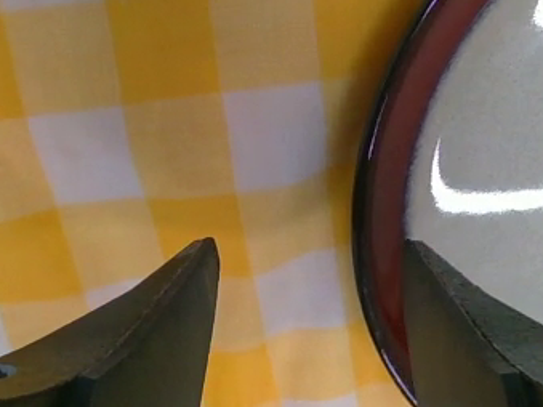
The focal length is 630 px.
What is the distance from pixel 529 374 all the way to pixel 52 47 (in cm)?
13.4

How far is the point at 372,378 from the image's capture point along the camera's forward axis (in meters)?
0.195

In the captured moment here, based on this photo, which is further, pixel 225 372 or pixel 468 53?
pixel 225 372

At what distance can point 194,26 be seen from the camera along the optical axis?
0.500ft

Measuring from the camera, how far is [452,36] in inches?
5.64

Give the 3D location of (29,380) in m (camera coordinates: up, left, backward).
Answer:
(-0.020, 0.027, -0.070)

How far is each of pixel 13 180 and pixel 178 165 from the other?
44mm

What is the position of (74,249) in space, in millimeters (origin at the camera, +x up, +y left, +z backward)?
(-13, 56, -176)

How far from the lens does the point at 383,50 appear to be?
15.3 centimetres

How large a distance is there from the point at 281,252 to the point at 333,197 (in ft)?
0.071

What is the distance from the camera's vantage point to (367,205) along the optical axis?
162 millimetres

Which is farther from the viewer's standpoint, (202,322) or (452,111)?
(452,111)

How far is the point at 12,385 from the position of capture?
6.6 centimetres

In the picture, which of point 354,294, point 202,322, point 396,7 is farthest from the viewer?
point 354,294

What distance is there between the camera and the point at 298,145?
16.3 cm

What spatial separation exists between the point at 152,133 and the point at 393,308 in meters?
0.082

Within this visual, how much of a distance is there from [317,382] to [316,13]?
0.368 ft

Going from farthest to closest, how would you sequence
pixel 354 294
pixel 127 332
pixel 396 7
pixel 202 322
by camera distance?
1. pixel 354 294
2. pixel 396 7
3. pixel 202 322
4. pixel 127 332

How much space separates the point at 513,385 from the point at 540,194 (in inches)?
4.17

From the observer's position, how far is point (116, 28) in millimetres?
153

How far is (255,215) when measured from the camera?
17.0 cm

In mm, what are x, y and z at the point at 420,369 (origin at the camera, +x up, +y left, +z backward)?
(-33, -29, -120)
